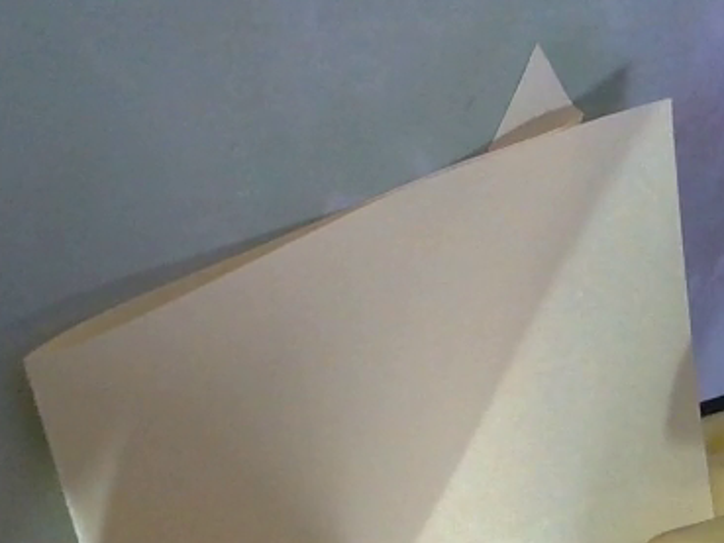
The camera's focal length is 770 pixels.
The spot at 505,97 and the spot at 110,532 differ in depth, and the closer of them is the spot at 110,532.
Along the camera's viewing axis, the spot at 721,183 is 16.3 cm out.
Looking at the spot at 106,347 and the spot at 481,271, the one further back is the spot at 481,271.
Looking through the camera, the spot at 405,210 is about 8.5 cm away.
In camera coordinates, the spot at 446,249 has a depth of 9.0 cm.
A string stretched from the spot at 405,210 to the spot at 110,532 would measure 4.4 cm.
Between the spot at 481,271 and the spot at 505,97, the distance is 2.1 cm.
